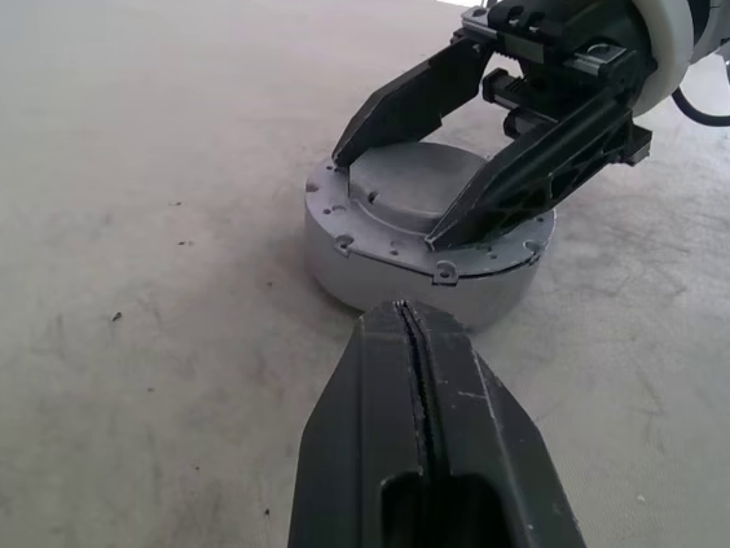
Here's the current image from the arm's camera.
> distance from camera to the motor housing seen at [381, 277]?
6.3 in
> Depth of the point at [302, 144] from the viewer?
10.4 in
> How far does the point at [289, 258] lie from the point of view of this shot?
7.5 in
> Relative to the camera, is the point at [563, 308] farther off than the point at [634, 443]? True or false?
True
